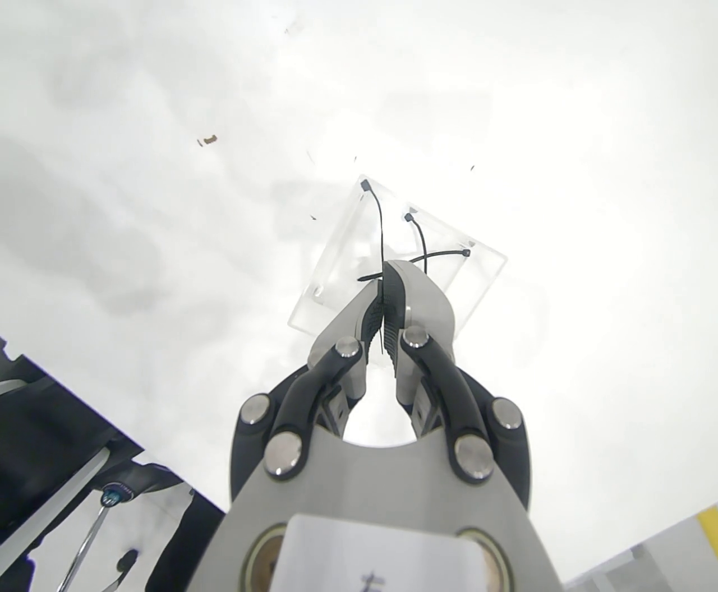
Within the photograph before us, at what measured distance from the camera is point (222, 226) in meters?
0.17

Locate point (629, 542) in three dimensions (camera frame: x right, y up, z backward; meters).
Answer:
(0.257, -0.276, -0.255)

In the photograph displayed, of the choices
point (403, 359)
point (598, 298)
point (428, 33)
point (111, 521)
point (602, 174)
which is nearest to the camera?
point (403, 359)

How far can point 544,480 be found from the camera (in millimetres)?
231

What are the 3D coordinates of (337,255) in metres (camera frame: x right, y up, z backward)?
(-0.030, 0.015, -0.175)

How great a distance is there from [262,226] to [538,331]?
0.22m

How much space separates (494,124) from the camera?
158mm

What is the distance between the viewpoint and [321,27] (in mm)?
143

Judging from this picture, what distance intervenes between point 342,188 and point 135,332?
7.36 inches

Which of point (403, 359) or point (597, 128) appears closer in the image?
point (403, 359)

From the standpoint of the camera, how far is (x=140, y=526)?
48.69 inches

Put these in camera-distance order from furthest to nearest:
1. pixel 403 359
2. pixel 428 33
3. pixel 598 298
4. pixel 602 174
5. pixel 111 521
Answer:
pixel 111 521 > pixel 598 298 > pixel 602 174 > pixel 428 33 > pixel 403 359

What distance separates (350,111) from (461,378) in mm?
160

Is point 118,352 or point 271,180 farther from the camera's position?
point 118,352

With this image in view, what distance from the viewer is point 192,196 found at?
16.3 cm

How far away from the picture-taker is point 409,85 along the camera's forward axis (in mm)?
151

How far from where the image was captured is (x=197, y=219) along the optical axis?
16.6cm

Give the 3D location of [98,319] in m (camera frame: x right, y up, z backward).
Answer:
(-0.206, -0.031, -0.182)

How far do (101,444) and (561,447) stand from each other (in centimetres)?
75.3

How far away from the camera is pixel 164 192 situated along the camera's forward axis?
16.2 cm

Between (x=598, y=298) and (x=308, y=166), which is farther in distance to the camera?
(x=598, y=298)

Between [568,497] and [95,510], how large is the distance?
200.9 cm

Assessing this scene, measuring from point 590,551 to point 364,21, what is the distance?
0.50 meters
